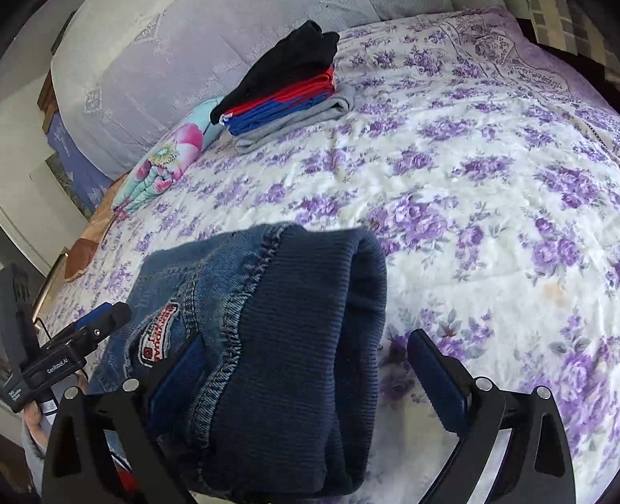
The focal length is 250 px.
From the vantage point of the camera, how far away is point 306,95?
379 millimetres

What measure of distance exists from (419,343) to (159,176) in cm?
69.5

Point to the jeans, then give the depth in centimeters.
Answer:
[275,351], 7.3 centimeters

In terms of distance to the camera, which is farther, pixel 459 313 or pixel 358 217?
pixel 358 217

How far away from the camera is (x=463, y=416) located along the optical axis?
2.11 inches

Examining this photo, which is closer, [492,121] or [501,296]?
[501,296]

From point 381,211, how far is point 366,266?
10.9cm

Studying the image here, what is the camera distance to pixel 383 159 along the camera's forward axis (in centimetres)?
23.6

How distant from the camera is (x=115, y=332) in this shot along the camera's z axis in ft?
0.494

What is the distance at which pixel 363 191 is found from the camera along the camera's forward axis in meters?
0.215

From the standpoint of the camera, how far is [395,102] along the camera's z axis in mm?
333

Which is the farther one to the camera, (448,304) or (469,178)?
(469,178)

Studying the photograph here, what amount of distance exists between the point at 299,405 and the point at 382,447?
0.061 meters

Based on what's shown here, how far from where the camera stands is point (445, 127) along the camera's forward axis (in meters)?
0.232

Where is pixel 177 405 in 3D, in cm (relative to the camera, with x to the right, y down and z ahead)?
(-4.8, 5.5, 6.7)

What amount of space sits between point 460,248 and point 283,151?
0.303 metres

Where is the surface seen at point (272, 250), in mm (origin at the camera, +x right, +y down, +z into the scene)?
(-15, 0, 100)

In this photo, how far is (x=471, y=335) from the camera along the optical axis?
0.319 ft
